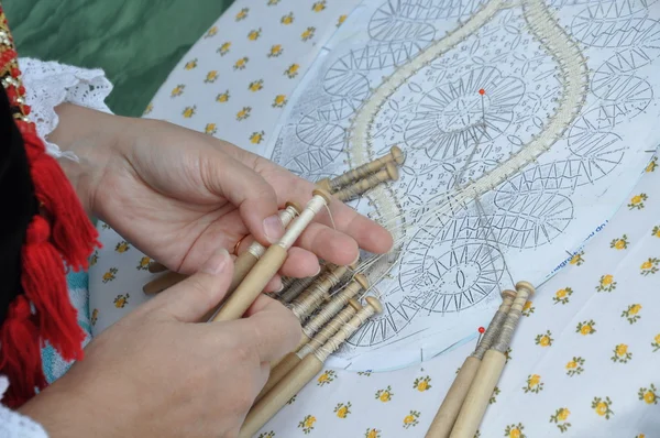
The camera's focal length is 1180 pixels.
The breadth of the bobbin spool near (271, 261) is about one centimetre.
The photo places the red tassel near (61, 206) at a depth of fifty-eight centimetres.
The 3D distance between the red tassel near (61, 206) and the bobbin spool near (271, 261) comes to eleven centimetres.
